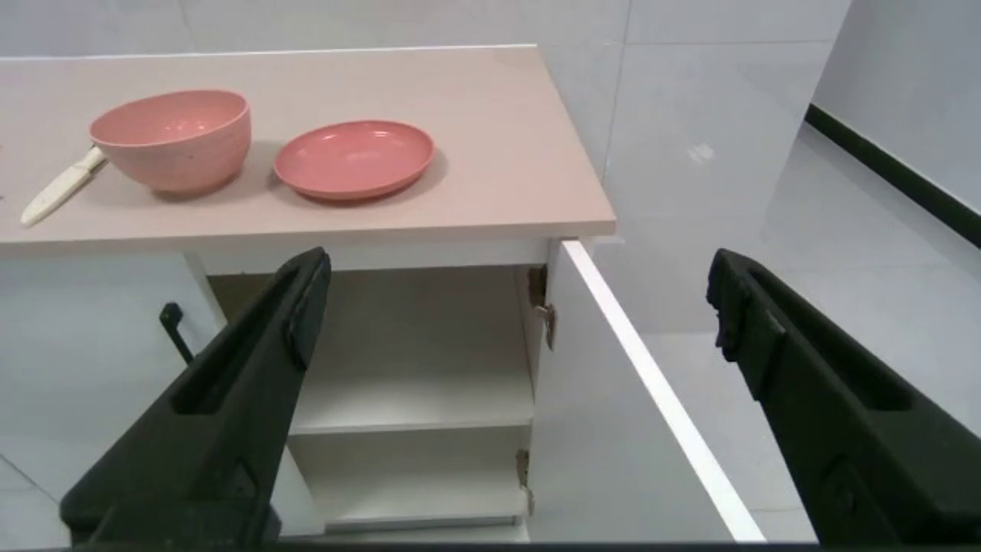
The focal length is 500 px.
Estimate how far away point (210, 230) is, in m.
0.465
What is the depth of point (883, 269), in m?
1.508
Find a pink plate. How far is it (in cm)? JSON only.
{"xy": [356, 160], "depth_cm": 57.1}
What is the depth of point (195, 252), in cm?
49.8
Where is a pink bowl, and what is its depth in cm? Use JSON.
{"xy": [144, 129], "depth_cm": 53.9}
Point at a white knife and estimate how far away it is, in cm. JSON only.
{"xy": [77, 175], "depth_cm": 54.0}
